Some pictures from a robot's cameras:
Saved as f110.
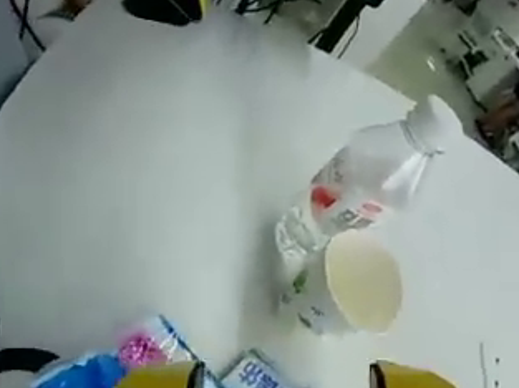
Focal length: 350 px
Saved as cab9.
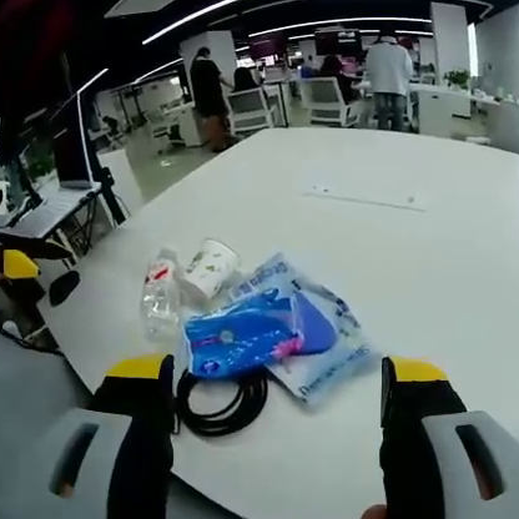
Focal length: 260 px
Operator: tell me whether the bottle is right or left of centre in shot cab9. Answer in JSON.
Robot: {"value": "left"}
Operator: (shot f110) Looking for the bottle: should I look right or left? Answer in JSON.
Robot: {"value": "right"}
